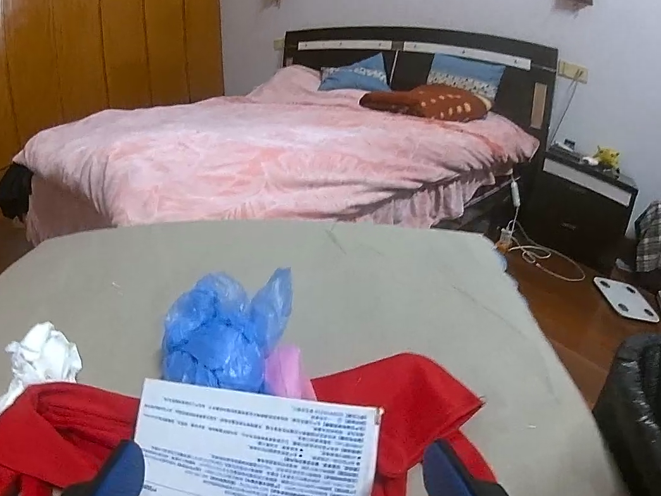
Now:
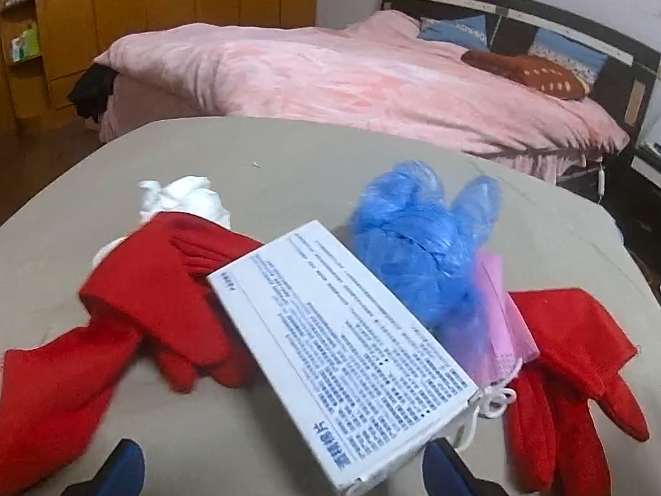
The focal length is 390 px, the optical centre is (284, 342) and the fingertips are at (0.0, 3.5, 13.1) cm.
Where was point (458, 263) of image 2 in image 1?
[236, 374]
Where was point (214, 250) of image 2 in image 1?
[69, 408]
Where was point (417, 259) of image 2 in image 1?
[200, 378]
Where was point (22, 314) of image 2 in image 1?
out of view
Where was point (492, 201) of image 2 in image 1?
[285, 295]
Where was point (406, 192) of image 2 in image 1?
[204, 308]
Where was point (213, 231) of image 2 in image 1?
[65, 391]
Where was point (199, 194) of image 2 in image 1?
[53, 342]
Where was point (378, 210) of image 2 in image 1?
[180, 331]
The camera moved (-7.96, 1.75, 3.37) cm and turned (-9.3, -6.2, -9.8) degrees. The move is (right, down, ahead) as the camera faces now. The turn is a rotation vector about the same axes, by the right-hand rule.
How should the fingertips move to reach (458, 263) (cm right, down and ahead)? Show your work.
Same point in image 1: (236, 374)
Lens distortion: too large to triangulate
Depth ≈ 16.2 cm
Right of the camera ≈ 7.9 cm
Down from the camera ≈ -3.6 cm
Offset = (right, down, depth) - fingertips = (7.9, -3.6, 16.2) - (0.0, 3.5, 13.1) = (7.9, -7.1, 3.1) cm
Is that point where the fingertips would close? no
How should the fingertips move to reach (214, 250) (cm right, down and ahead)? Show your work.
Same point in image 1: (69, 408)
Lens distortion: too large to triangulate
Depth ≈ 16.4 cm
Right of the camera = (x - centre x) * depth / focal length = (214 - 284) * 16.4 / 390 = -2.9 cm
Down from the camera = (y - centre y) * depth / focal length = (250 - 342) * 16.4 / 390 = -3.9 cm
Offset = (right, down, depth) - fingertips = (-2.9, -3.9, 16.4) - (0.0, 3.5, 13.1) = (-2.9, -7.4, 3.3) cm
Is that point where the fingertips would close? no
